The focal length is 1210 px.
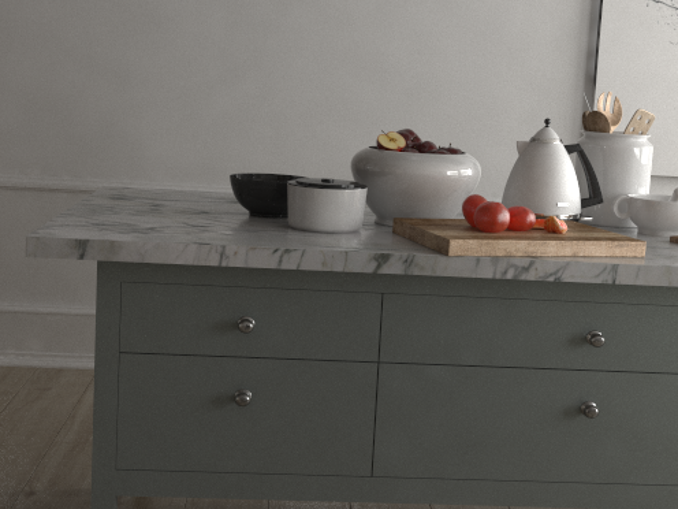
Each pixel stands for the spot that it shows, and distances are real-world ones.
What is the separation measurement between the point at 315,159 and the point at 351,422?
1.89 meters

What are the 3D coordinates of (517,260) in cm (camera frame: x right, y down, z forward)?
(32, 1, 214)

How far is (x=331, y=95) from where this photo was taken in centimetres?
402

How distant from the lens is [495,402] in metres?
2.27

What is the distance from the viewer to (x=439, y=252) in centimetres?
216

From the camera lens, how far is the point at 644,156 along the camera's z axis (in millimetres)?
2684

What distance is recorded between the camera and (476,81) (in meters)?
4.03

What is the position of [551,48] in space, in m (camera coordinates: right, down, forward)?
(0.71, -0.69, 4.02)

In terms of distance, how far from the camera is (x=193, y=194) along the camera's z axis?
2.87m

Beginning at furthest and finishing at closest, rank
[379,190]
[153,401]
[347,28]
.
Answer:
[347,28] → [379,190] → [153,401]

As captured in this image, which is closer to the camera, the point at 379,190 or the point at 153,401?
the point at 153,401

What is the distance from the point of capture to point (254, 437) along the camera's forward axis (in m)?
2.26

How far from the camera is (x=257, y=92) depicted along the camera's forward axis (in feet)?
13.2

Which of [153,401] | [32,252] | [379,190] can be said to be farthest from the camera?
[379,190]

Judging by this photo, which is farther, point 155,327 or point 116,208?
point 116,208

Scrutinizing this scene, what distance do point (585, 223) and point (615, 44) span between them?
1.47 m

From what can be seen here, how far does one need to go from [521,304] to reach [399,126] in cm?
188

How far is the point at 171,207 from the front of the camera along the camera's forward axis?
8.57 ft

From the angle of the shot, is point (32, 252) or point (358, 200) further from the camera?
point (358, 200)

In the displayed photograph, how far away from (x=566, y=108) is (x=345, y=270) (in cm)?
214

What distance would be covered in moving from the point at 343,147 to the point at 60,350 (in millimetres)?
1161

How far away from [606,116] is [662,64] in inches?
57.5

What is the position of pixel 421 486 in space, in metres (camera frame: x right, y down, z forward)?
(0.16, 0.44, 2.29)
